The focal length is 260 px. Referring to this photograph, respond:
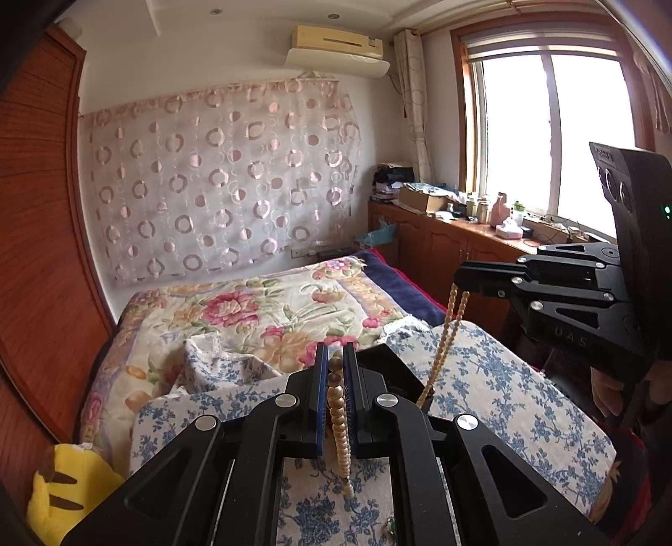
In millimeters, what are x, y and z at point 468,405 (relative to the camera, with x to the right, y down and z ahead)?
(203, 183, 327)

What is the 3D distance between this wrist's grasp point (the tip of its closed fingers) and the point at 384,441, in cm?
6.8

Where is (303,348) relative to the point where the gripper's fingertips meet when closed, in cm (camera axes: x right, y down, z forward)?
(-11.2, 18.2, 74.0)

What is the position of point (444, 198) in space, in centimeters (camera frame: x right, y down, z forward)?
(78.8, -63.3, 167.0)

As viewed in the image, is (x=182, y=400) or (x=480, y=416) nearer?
(x=480, y=416)

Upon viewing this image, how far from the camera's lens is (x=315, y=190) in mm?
2036

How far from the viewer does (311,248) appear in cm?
222.9

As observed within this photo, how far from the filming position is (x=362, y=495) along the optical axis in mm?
224

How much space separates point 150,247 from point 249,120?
1.243m

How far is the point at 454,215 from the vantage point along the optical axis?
1.662m

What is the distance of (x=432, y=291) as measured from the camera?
178.5 centimetres

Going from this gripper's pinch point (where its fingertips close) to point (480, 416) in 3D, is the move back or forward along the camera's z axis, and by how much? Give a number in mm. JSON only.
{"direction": "forward", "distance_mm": 175}

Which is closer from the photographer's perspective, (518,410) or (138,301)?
(518,410)

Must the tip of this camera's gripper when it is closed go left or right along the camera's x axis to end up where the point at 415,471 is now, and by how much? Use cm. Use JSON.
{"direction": "right", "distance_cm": 2.0}

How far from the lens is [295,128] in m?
1.752

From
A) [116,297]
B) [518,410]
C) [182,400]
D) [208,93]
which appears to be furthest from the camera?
[116,297]

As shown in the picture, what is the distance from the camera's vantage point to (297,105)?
1675 millimetres

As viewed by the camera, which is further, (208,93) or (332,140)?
(332,140)

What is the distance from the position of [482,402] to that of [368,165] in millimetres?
2214

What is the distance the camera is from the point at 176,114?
52.13 inches

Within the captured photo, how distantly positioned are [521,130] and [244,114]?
6.640 ft

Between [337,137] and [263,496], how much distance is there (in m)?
2.263

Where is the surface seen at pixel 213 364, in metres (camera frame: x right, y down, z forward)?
(-0.400, 0.259, 0.757)

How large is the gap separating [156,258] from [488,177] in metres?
2.700

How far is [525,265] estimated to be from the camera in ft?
0.450

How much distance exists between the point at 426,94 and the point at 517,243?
1523 millimetres

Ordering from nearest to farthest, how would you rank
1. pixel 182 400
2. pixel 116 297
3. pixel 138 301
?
pixel 182 400 → pixel 138 301 → pixel 116 297
